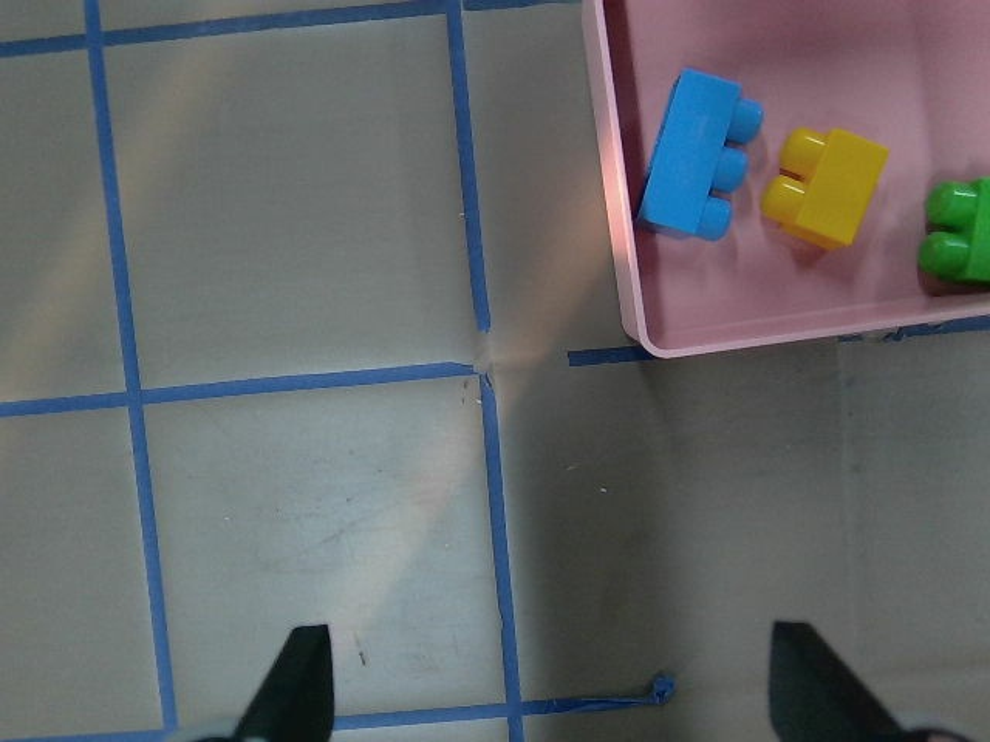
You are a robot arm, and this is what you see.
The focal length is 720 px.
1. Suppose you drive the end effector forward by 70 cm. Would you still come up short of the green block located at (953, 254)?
nope
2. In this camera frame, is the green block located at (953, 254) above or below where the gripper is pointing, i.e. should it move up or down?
up
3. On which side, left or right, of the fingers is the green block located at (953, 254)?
right
